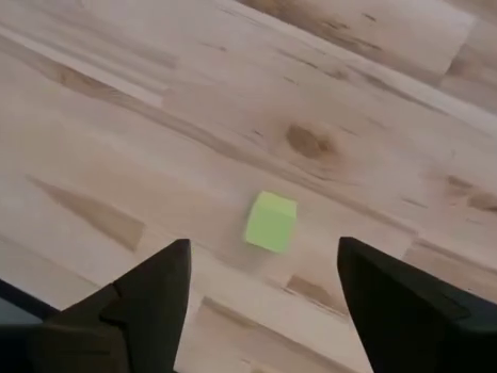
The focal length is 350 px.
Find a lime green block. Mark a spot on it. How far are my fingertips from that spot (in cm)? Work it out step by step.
Where the fingertips would meet: pixel (269, 251), depth ≈ 10.9 cm
Lime green block: pixel (270, 225), depth ≈ 23.7 cm
Forward = object depth − fingertip depth = 23.7 − 10.9 = 12.8 cm
Right of the fingertips ≈ 1.3 cm
Down from the fingertips ≈ 0.4 cm
Total distance = √(forward² + right² + down²) = √(12.8² + 1.3² + 0.4²) = 12.9 cm
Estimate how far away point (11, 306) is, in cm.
36.0
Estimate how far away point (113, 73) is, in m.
0.263
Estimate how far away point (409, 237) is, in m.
0.249
